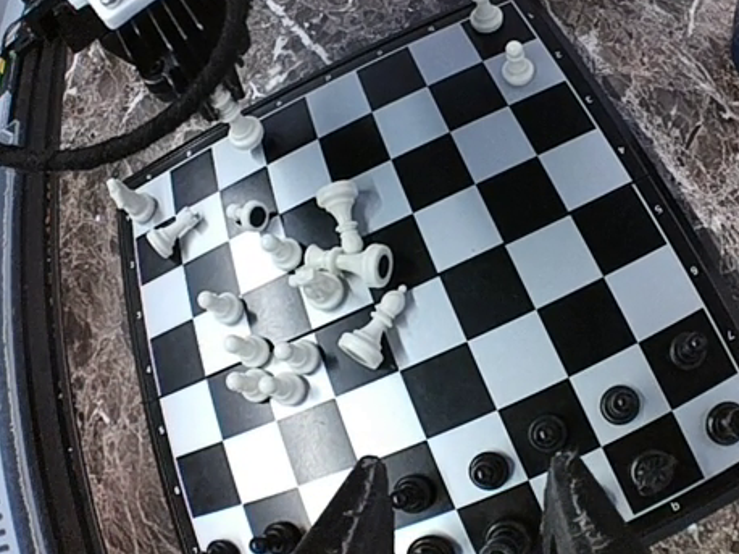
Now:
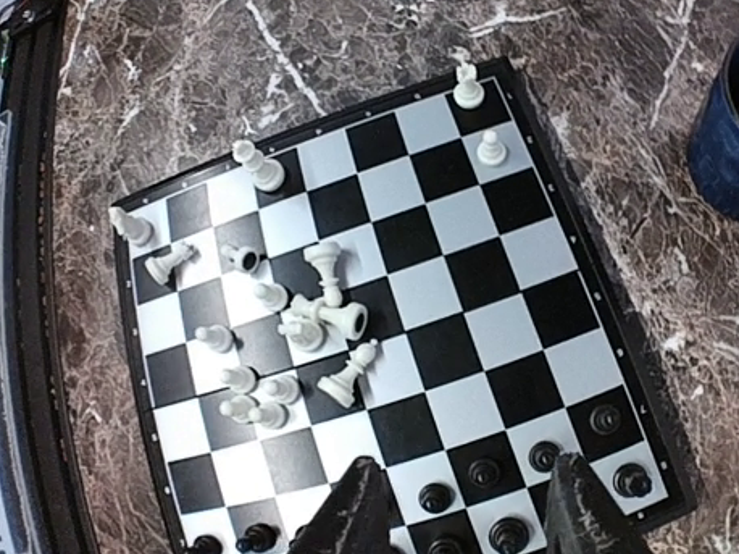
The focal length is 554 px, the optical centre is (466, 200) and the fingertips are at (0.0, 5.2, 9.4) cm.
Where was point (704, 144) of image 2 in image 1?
out of view
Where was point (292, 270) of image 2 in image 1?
[307, 224]
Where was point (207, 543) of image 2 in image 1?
[222, 549]
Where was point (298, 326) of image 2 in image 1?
[310, 272]
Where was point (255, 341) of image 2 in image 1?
[268, 306]
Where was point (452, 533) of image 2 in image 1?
[514, 513]
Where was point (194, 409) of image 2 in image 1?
[203, 392]
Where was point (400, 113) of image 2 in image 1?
[414, 47]
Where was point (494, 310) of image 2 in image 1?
[540, 238]
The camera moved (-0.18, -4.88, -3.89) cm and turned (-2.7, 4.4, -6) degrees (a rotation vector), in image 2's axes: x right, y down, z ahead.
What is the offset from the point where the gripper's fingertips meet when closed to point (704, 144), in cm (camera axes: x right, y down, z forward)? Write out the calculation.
Same point in image 1: out of view, so can't triangulate
Depth by eye ~ 27.6 cm
Right of the camera ~ 12.7 cm
Down from the camera ~ -3.0 cm
From the fingertips = (right, down, depth) - fingertips = (12.7, -3.0, 27.6) - (0.0, 5.2, 9.4) = (12.7, -8.2, 18.2) cm
Between the fingers? no
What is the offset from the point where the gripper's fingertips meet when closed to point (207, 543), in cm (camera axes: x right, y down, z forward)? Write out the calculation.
Same point in image 1: (222, 549)
Lens distortion: too large to triangulate
Depth by eye ~ 23.4 cm
Right of the camera ~ -13.8 cm
Down from the camera ~ 18.3 cm
From the fingertips = (right, down, depth) - fingertips = (-13.8, 18.3, 23.4) - (0.0, 5.2, 9.4) = (-13.8, 13.1, 14.0) cm
Between the fingers? no
